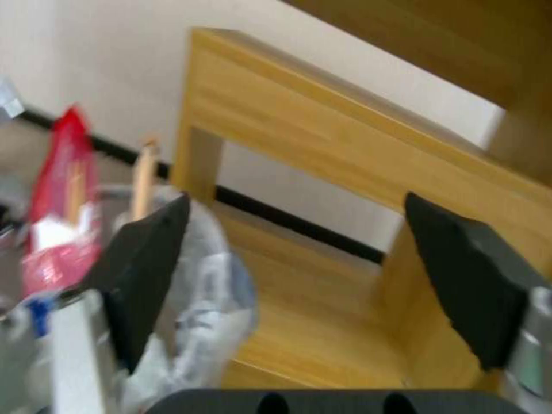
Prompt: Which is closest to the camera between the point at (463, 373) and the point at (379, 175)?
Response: point at (379, 175)

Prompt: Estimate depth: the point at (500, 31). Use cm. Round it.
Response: 58

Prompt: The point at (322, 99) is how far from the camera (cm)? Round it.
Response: 34

